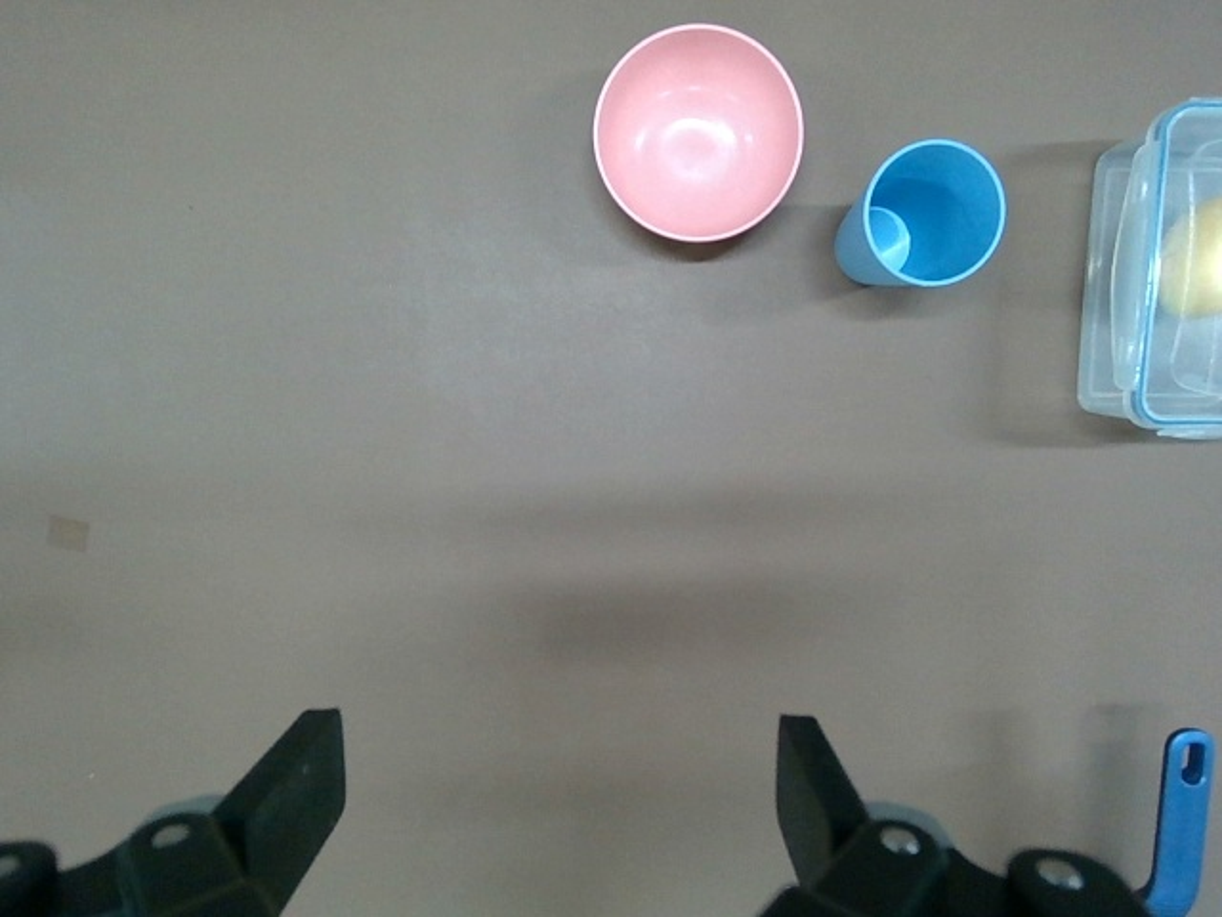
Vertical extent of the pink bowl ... 0.047 m
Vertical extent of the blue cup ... 0.104 m
